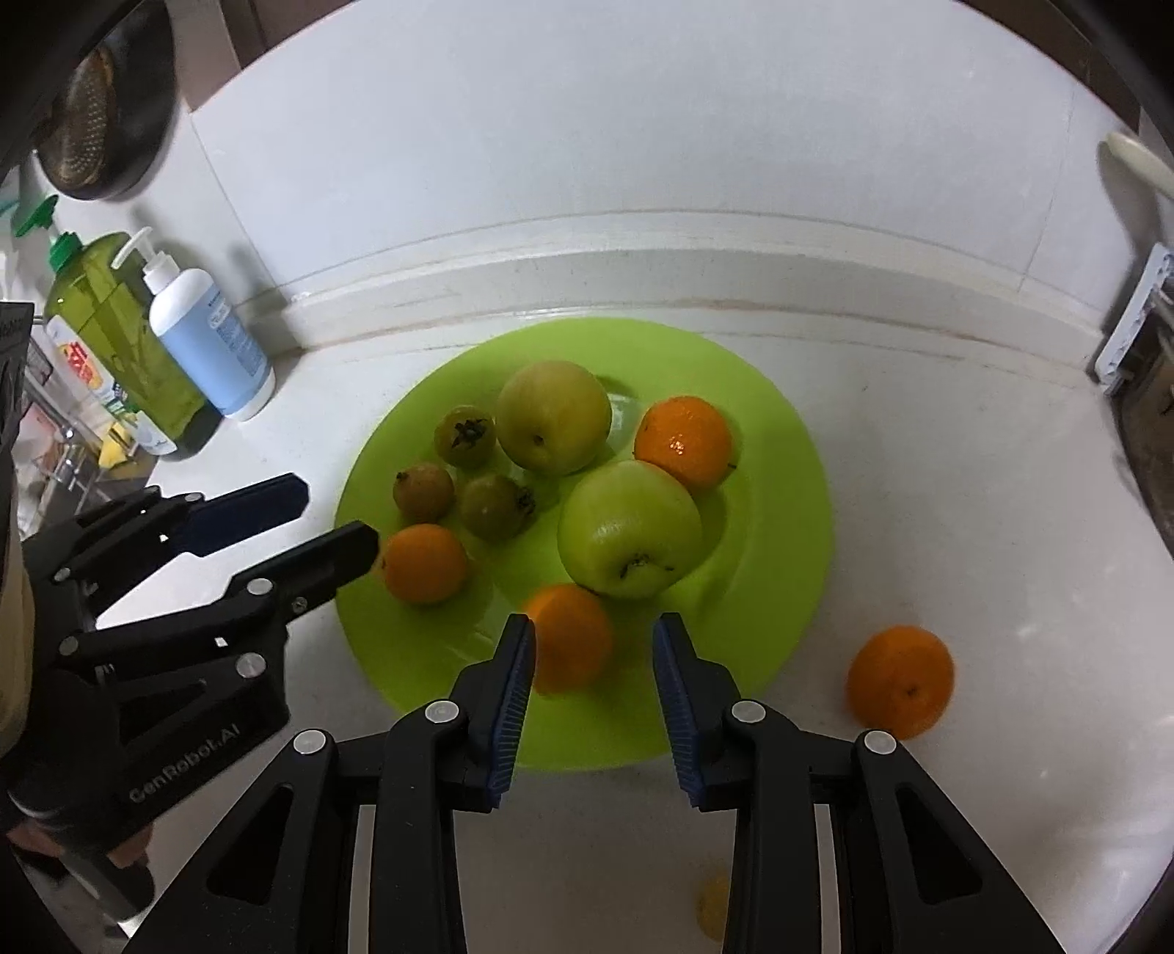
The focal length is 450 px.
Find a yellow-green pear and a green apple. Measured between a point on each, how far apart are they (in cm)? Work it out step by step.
Yellow-green pear: pixel (555, 415), depth ≈ 17.3 cm
Green apple: pixel (629, 530), depth ≈ 14.0 cm
Difference in the image plane ≈ 5.0 cm
Depth difference = 17.3 - 14.0 = 3.3 cm
Total distance = √(difference in the image plane² + depth difference²) = √(5.0² + 3.3²) = 6.0 cm
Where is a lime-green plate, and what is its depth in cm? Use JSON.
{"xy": [778, 456], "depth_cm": 18.2}
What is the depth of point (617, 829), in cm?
13.1
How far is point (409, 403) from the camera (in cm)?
22.5
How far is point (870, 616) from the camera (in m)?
0.158
